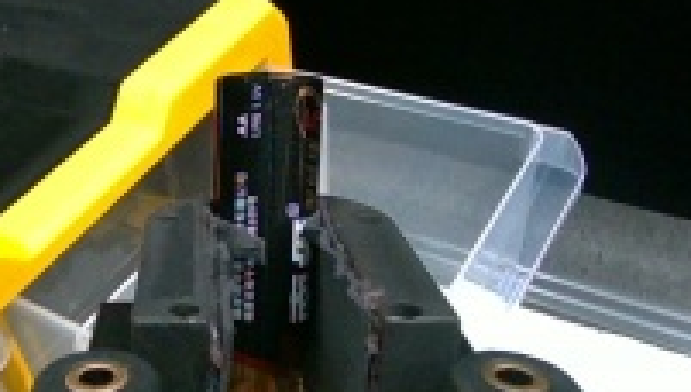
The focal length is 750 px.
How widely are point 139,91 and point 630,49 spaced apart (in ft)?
3.72

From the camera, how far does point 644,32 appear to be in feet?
3.90

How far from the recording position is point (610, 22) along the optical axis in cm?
119.8

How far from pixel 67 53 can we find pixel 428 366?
7.05 inches

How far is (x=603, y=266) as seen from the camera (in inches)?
56.49

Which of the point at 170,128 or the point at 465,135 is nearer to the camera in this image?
the point at 170,128

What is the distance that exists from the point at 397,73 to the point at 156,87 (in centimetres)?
122.8

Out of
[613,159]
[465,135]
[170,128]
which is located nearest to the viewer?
[170,128]

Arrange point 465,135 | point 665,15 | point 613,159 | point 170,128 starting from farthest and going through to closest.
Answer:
point 613,159
point 665,15
point 465,135
point 170,128

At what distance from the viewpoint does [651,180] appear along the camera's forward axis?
1360 millimetres

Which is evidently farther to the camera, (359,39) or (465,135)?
(359,39)

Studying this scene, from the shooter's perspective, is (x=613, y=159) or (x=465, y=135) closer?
(x=465, y=135)

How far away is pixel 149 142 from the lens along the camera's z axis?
195 mm

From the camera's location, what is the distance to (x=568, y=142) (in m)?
0.21

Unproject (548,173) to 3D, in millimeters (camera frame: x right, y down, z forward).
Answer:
(51, -5, 208)

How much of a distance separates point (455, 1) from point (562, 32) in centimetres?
16.7

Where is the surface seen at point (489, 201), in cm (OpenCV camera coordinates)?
(4.1, 0.2, 23.2)

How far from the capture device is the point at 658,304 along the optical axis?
1.39m

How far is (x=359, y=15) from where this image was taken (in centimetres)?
134.8

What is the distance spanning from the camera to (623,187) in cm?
139.3

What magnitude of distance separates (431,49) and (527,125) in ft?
3.79

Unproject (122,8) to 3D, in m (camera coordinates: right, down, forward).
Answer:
(-0.074, -0.062, 0.241)

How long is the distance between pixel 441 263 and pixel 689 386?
0.32m
